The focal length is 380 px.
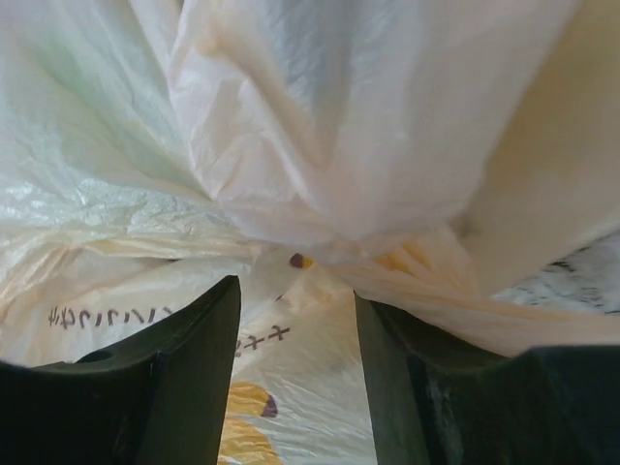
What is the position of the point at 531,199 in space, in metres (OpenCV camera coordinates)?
(0.081, -0.013, 0.140)

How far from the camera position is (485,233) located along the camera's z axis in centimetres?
14.6

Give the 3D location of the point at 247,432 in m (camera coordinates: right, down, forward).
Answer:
(-0.026, 0.079, 0.150)

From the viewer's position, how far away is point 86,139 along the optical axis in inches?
6.28

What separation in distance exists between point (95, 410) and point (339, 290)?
10.7 cm

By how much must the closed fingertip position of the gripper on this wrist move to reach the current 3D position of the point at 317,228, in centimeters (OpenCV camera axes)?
(0.8, -2.2, -2.3)

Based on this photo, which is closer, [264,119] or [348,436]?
[264,119]

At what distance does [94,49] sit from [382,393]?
16.3 centimetres

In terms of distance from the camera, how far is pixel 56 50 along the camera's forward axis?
15.5cm

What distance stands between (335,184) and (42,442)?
98 mm

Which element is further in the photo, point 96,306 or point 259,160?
point 96,306

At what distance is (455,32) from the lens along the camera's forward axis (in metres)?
0.108

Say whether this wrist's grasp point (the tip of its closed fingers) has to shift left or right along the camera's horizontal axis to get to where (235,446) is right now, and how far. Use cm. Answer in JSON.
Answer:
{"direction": "left", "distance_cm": 2.5}

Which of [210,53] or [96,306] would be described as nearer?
[210,53]

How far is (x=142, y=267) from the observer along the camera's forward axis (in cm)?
16.8

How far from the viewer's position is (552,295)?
14.4 centimetres

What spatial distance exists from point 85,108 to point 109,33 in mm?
34

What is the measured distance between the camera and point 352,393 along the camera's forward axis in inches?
5.84

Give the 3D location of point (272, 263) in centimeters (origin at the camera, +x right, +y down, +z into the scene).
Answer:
(-1.6, 1.1, 15.4)

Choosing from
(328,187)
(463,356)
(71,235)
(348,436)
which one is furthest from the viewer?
(71,235)

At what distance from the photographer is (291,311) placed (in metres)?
0.153

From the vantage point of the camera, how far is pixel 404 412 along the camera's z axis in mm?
71

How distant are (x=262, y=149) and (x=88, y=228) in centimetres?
9.1

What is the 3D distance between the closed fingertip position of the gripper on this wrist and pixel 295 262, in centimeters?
1.0

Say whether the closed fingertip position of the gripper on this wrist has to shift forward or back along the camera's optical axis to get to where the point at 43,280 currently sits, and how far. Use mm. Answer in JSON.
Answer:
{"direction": "forward", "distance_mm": 24}

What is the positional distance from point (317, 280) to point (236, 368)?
5.0 cm

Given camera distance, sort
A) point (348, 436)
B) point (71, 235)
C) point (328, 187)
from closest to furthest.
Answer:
point (328, 187) < point (348, 436) < point (71, 235)
